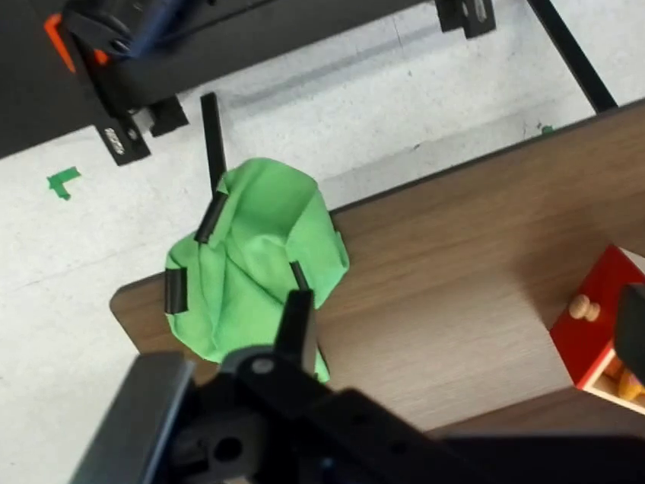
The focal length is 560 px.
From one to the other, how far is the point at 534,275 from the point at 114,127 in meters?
0.40

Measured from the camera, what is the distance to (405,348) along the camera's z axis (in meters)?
0.60

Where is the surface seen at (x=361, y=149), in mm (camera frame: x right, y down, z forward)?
(90, -211, 1269)

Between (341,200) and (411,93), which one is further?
(341,200)

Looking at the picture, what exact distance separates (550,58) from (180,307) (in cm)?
97.3

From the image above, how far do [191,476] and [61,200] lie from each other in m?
1.37

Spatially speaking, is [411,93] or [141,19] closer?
[141,19]

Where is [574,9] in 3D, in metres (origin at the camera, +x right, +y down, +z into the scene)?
(0.516, -0.477, 1.104)

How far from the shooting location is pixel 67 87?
0.44 meters

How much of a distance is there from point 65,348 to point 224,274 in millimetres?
1170

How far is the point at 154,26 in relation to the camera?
1.252 feet

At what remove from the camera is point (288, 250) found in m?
0.52

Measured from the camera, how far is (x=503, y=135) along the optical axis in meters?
1.23

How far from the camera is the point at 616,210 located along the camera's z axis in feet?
1.69

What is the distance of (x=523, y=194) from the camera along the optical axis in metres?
0.51

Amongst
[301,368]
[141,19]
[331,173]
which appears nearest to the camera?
[301,368]

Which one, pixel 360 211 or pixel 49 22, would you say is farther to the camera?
pixel 360 211

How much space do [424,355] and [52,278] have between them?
3.725 feet

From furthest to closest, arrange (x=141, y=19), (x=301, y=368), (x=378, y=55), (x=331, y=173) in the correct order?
(x=331, y=173) → (x=378, y=55) → (x=141, y=19) → (x=301, y=368)

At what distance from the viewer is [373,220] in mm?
535

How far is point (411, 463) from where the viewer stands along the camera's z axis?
0.260ft

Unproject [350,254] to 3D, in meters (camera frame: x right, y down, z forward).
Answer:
(0.028, 0.012, 0.552)

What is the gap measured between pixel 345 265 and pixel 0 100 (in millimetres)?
307
